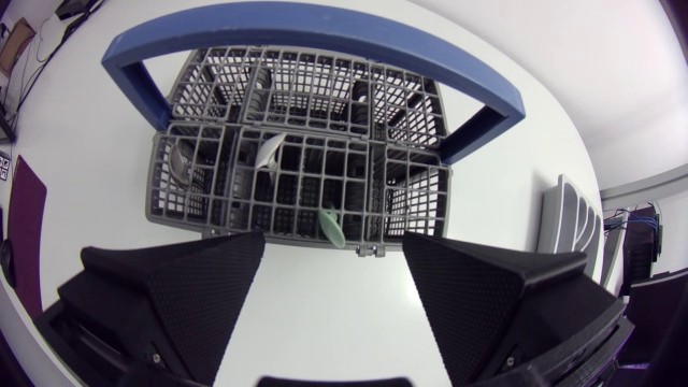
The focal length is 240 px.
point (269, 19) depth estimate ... 0.06 meters.
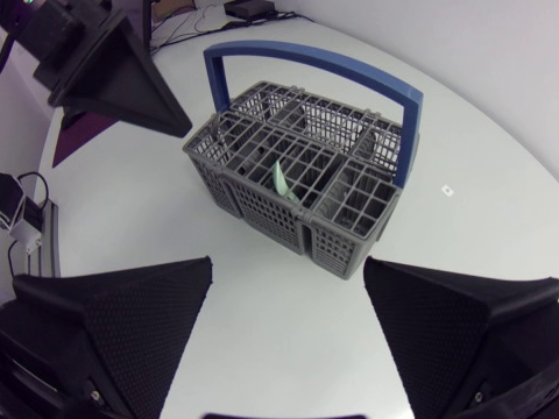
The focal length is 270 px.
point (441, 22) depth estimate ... 0.38 meters.
